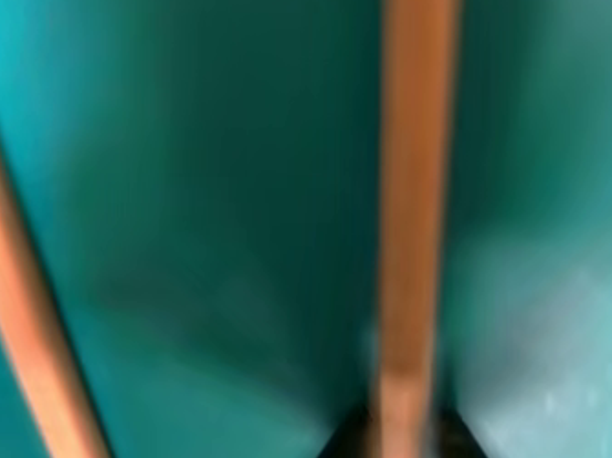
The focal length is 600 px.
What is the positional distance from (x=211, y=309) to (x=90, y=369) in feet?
0.078

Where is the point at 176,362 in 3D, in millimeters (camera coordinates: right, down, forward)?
(-19, 20, 96)

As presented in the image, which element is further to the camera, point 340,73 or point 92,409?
point 92,409

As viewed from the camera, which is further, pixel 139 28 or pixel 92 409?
pixel 92 409

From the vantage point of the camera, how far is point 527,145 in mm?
71

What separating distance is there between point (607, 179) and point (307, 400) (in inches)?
2.21

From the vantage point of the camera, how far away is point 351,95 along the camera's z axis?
73 mm

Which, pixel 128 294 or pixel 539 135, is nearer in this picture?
pixel 539 135

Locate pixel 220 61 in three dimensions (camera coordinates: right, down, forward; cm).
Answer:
(-1.0, -2.0, 7.4)

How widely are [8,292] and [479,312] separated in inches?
2.67

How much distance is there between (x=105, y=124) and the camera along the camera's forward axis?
8.0 cm

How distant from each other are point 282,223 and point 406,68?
0.088 ft

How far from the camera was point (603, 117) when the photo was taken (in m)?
0.068

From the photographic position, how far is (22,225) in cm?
8.8

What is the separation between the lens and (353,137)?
2.95 inches

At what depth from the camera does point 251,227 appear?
0.083 metres

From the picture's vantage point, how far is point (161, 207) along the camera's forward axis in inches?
3.30

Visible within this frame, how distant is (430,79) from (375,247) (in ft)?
0.079

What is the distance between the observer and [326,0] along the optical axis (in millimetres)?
68

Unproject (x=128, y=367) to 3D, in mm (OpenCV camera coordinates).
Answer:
(-27, 22, 98)
